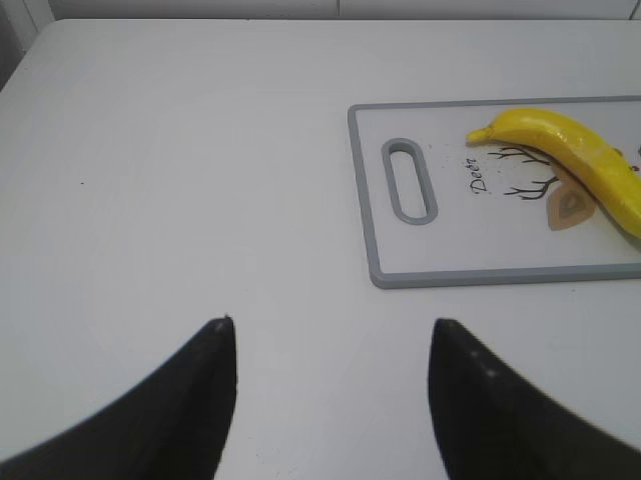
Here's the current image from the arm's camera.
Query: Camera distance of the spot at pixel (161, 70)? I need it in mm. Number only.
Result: 586
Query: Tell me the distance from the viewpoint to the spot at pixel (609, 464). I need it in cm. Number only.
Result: 6.4
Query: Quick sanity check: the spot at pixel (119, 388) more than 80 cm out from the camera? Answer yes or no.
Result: No
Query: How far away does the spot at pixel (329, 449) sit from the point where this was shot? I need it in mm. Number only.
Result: 319
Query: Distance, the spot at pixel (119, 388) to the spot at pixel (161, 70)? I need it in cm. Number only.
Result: 38.7
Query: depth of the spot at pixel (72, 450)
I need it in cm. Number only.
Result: 6.7
